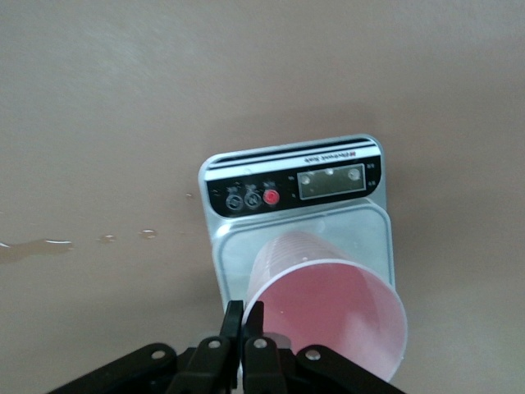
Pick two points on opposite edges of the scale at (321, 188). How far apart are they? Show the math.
Actual size ≈ 14.2 cm
Opposite edges: (209, 232), (384, 209)
Size in pixels = sqrt((384 - 209)^2 + (232 - 209)^2) = 177 px
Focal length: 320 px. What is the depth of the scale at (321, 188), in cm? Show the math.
Distance = focal length * actual size / size in pixels = 320 * 14.2 / 177 = 25.7 cm
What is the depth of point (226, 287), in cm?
25.6
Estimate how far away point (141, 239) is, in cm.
27.2
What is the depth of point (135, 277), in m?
0.279
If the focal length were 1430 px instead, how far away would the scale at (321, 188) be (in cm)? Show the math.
Distance = focal length * actual size / size in pixels = 1430 * 14.2 / 177 = 114.7 cm
